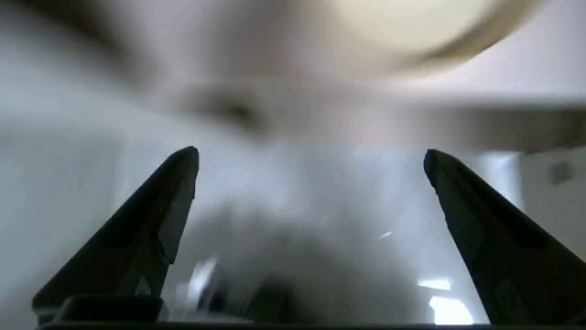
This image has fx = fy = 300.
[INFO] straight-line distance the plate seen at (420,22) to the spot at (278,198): 490 millimeters
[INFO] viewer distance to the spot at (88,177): 648 millimeters
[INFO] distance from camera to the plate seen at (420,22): 204 millimeters
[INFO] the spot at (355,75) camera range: 217 millimeters
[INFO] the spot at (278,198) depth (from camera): 649 millimeters
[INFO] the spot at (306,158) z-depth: 631 millimeters
